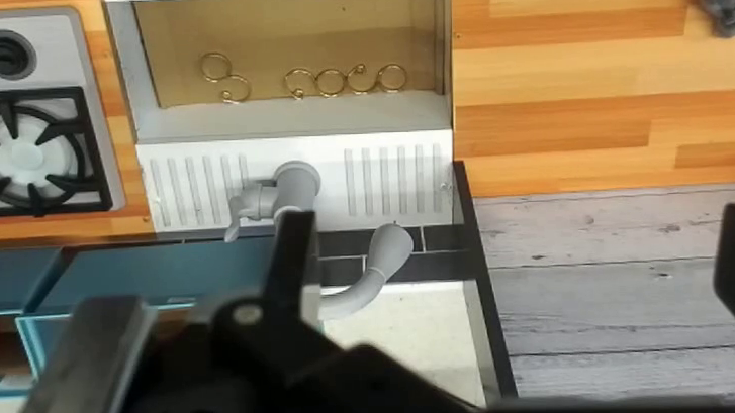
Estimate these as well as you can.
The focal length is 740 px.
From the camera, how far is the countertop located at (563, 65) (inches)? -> Around 29.8 in.
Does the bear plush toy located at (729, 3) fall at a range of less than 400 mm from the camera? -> No.
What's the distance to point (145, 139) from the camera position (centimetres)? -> Around 79.4 cm.
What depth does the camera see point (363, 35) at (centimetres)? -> Around 80.1 cm.
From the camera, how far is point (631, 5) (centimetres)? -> Around 72.1 cm.
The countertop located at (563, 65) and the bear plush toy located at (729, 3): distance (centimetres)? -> Around 16.7 cm.
